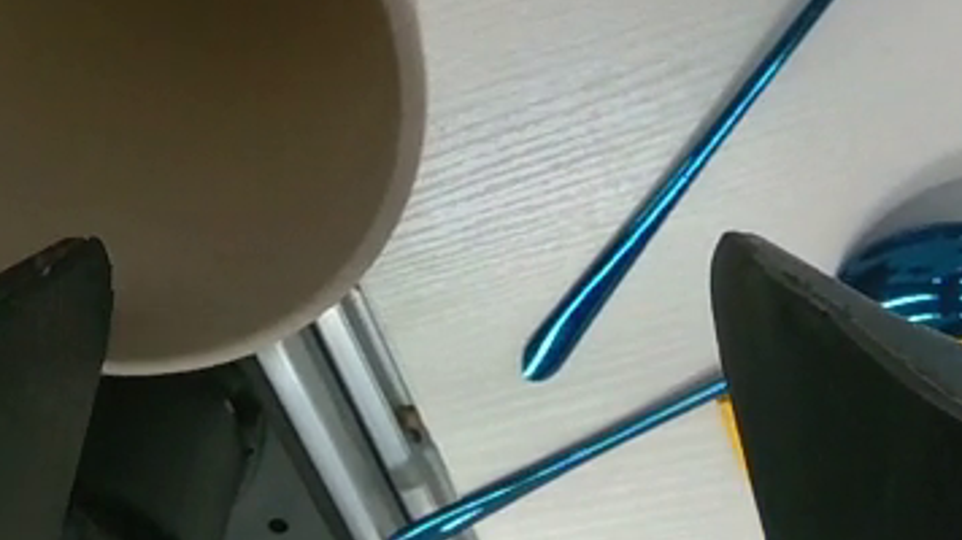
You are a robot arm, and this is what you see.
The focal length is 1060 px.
<question>If the image gets a direction arrow showing which way the spoon @ [960, 279] must move to reach the gripper, does it point right or left?</question>
<answer>Left</answer>
<question>To get the spoon @ [960, 279] out of the picture by the longest sideways route, do I slide it left or right?</question>
<answer>Left</answer>
